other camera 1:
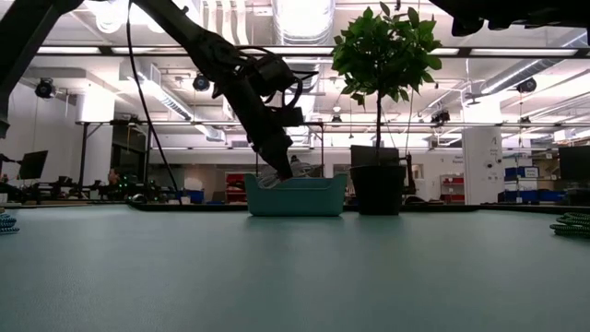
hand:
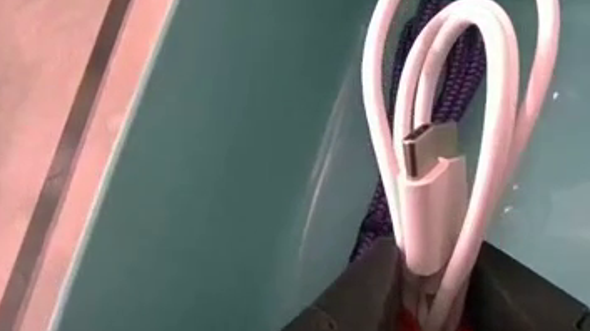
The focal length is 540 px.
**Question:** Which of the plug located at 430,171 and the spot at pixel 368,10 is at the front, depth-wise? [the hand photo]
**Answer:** the plug located at 430,171

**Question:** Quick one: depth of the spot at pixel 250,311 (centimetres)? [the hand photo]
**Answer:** 18.9 centimeters

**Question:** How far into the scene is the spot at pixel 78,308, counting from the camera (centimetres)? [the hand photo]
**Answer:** 14.7 centimeters

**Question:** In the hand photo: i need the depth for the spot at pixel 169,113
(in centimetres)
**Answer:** 16.1 centimeters

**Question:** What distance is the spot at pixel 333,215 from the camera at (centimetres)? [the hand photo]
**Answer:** 19.3 centimeters

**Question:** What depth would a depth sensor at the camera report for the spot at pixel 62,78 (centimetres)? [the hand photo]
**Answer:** 156.4 centimeters

